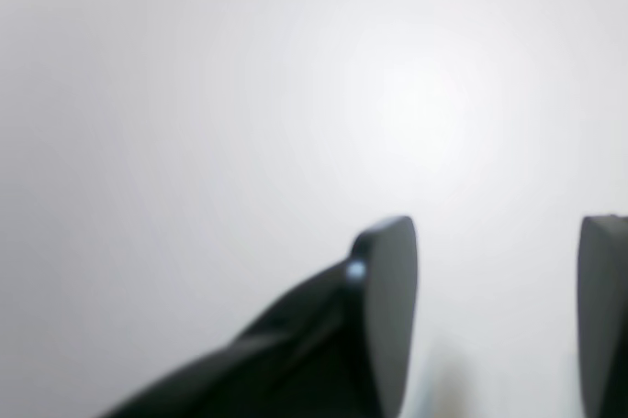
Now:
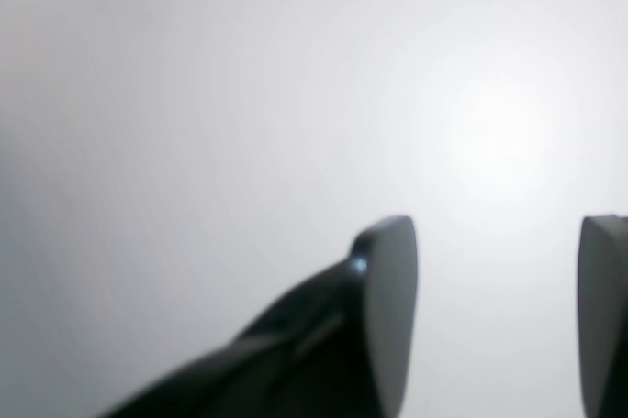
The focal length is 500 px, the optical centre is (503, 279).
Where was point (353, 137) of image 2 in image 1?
[147, 120]
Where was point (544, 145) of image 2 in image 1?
[390, 110]
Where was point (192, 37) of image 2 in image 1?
out of view
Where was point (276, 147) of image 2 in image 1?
[47, 142]
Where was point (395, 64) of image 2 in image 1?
[195, 21]
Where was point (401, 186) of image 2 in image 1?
[213, 179]
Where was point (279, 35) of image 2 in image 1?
out of view
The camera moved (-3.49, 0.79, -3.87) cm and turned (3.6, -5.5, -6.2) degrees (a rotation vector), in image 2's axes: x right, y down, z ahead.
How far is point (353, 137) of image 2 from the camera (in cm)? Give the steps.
In image 1: (147, 120)
Lens distortion: small
Without the rotation = (147, 120) rotated by (-3.6, 5.5, 6.2) degrees = (236, 130)
Disparity in x = 236 - 353 = -117 px
Pixels from centre = 236 - 503 = -267 px
Depth = (focal length * move right - pixels from centre * move ahead) / disparity = (500 * (-3.49) - (-267) * (-3.87)) / (-117) = (-1745 - 1033.29) / (-117) = -2778.29 / (-117) = 23.7 cm
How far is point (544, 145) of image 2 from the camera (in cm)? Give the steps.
In image 1: (390, 110)
Lens distortion: small
Without the rotation = (390, 110) rotated by (-3.6, 5.5, 6.2) degrees = (458, 138)
Disparity in x = 458 - 544 = -86 px
Pixels from centre = 458 - 503 = -45 px
Depth = (focal length * move right - pixels from centre * move ahead) / disparity = (500 * (-3.49) - (-45) * (-3.87)) / (-86) = (-1745 - 174.15) / (-86) = -1919.15 / (-86) = 22.3 cm
